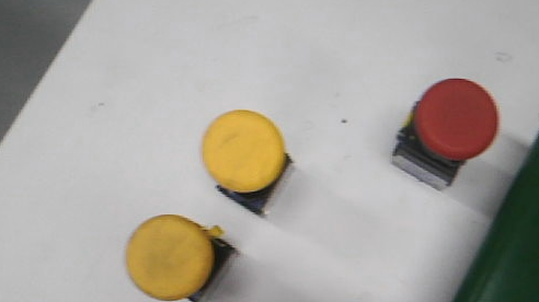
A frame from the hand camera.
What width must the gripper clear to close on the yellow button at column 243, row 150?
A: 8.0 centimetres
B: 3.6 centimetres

B

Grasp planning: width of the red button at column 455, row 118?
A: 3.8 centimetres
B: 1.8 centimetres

A

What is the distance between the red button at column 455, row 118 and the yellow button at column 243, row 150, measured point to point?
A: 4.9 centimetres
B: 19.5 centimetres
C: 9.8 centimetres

C

